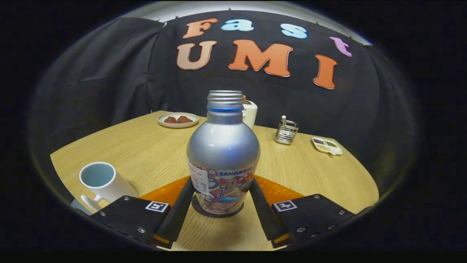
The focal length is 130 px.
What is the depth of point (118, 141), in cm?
38.7
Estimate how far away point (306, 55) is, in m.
0.543
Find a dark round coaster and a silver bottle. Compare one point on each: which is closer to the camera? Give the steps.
Dark round coaster: pixel (195, 206), depth ≈ 19.3 cm
Silver bottle: pixel (222, 145), depth ≈ 9.7 cm
Compare the depths: 9.7 < 19.3
Closer: silver bottle
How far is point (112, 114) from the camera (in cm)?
74.3
